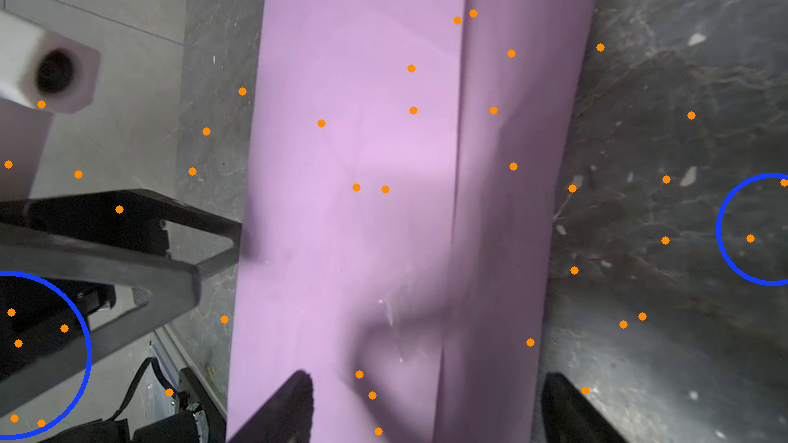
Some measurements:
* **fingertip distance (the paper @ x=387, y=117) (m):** 0.075
